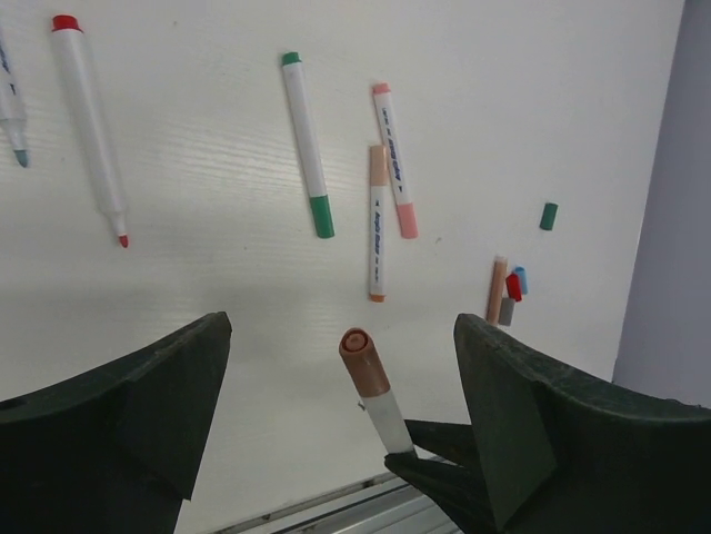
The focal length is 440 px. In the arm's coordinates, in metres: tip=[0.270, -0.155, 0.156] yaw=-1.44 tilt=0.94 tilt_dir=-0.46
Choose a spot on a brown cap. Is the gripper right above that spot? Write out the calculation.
Brown cap: at (357, 349)
Spot straight below the gripper: (202, 271)
Error right in the picture ≈ 0.004 m
Error up in the picture ≈ -0.011 m
Picture right, in the arm's axes = (cos(yaw), sin(yaw)) = (cos(-1.44), sin(-1.44)) = (0.130, -0.991)
Picture up, in the arm's axes = (-sin(yaw), cos(yaw)) = (0.991, 0.130)
Move = error right × picture right + error up × picture up = 0.004 × (0.130, -0.991) + (-0.011) × (0.991, 0.130) = (-0.010, -0.005) m
Goal = tip + move = (0.270, -0.155) + (-0.010, -0.005) = (0.260, -0.160) m
Distance to move = √((-0.010)² + (-0.005)²) = 0.011 m
Lined up (within 0.02 m)? 0.011 < 0.02, so yes
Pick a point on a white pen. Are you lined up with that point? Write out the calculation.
White pen: at (379, 152)
Spot straight below the gripper: (202, 271)
Error right in the picture ≈ 0.135 m
Error up in the picture ≈ 0.077 m
Picture right, in the arm's axes = (cos(yaw), sin(yaw)) = (cos(-1.44), sin(-1.44)) = (0.130, -0.991)
Picture up, in the arm's axes = (-sin(yaw), cos(yaw)) = (0.991, 0.130)
Move = error right × picture right + error up × picture up = 0.135 × (0.130, -0.991) + 0.077 × (0.991, 0.130) = (0.094, -0.124) m
Goal = tip + move = (0.270, -0.155) + (0.094, -0.124) = (0.364, -0.279) m
Distance to move = √(0.094² + (-0.124)²) = 0.156 m
Lined up (within 0.02 m)? 0.156 ≥ 0.02, so no
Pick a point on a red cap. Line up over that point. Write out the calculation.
Red cap: at (62, 21)
Spot straight below the gripper: (202, 271)
Error right in the picture ≈ -0.061 m
Error up in the picture ≈ 0.125 m
Picture right, in the arm's axes = (cos(yaw), sin(yaw)) = (cos(-1.44), sin(-1.44)) = (0.130, -0.991)
Picture up, in the arm's axes = (-sin(yaw), cos(yaw)) = (0.991, 0.130)
Move = error right × picture right + error up × picture up = -0.061 × (0.130, -0.991) + 0.125 × (0.991, 0.130) = (0.116, 0.077) m
Goal = tip + move = (0.270, -0.155) + (0.116, 0.077) = (0.386, -0.078) m
Distance to move = √(0.116² + 0.077²) = 0.139 m
Lined up before moving (within 0.02 m)? 0.139 ≥ 0.02, so no
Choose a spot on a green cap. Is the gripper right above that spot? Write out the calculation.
Green cap: at (319, 203)
Spot straight below the gripper: (202, 271)
Error right in the picture ≈ 0.081 m
Error up in the picture ≈ 0.041 m
Picture right, in the arm's axes = (cos(yaw), sin(yaw)) = (cos(-1.44), sin(-1.44)) = (0.130, -0.991)
Picture up, in the arm's axes = (-sin(yaw), cos(yaw)) = (0.991, 0.130)
Move = error right × picture right + error up × picture up = 0.081 × (0.130, -0.991) + 0.041 × (0.991, 0.130) = (0.051, -0.075) m
Goal = tip + move = (0.270, -0.155) + (0.051, -0.075) = (0.321, -0.230) m
Distance to move = √(0.051² + (-0.075)²) = 0.091 m
Lined up (within 0.02 m)? 0.091 ≥ 0.02, so no
